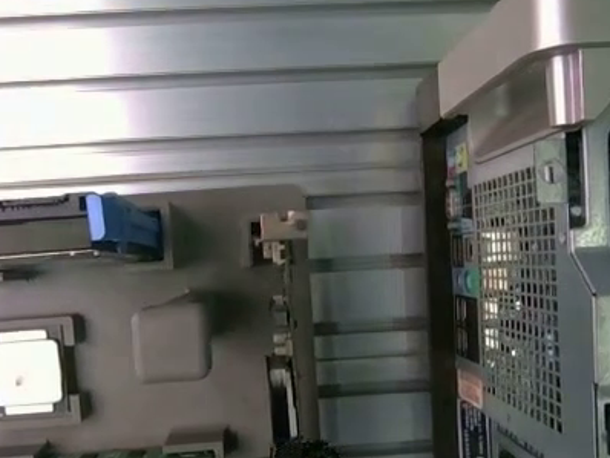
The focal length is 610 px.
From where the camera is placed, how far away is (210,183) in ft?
1.24

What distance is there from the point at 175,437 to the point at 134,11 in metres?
0.27

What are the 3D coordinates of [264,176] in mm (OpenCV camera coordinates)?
(-26, -32, 381)

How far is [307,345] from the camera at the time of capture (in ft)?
1.22

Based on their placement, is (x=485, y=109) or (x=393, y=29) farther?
(x=393, y=29)

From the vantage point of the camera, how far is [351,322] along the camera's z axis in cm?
38.1

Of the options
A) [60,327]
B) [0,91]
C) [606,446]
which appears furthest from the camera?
[0,91]

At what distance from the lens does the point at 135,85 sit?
1.242 feet

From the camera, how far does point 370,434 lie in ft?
1.24

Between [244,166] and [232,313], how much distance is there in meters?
0.09

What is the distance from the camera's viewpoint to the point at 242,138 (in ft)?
1.25

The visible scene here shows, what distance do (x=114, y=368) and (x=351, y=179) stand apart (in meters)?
0.19

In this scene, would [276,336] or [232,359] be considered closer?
[276,336]

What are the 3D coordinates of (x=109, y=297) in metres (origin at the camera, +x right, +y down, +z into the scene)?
(-0.120, 0.042, 0.362)

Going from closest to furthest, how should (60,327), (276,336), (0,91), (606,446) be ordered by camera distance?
(606,446)
(276,336)
(60,327)
(0,91)

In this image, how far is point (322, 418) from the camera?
1.237 feet

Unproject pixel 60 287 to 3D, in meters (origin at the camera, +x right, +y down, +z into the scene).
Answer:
(-0.149, 0.036, 0.360)

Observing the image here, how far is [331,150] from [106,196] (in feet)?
0.65

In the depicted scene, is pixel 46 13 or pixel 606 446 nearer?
pixel 606 446

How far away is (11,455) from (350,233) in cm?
24.3

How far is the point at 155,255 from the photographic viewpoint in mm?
326

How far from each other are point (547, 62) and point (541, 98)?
0.02 m

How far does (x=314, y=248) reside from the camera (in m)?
0.38
